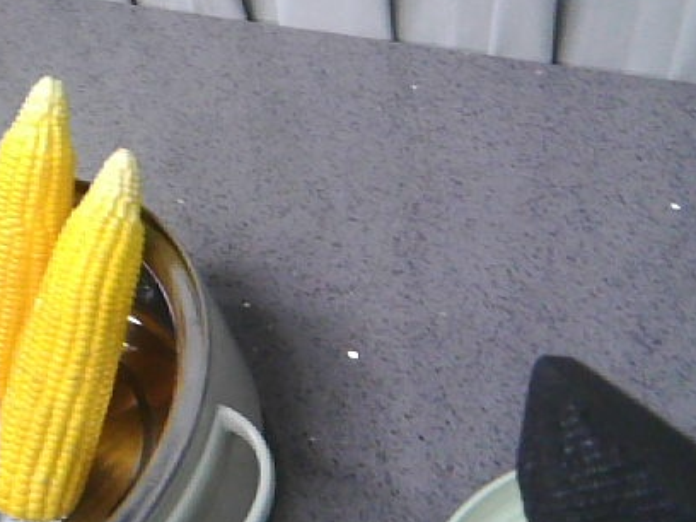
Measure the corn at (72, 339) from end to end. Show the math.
Actual span ~ 17.9 cm
Opposite edges: (24, 520), (123, 151)
Span in pixels = sqrt((123 - 24)**2 + (520 - 151)**2) = 382 px
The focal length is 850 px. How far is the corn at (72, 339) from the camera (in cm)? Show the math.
Depth = focal length * actual span / span in pixels = 850 * 17.9 / 382 = 39.8 cm
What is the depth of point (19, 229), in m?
0.415
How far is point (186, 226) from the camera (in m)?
0.604
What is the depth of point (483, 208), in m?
0.575
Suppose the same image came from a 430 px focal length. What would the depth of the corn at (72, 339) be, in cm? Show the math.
Depth = focal length * actual span / span in pixels = 430 * 17.9 / 382 = 20.1 cm
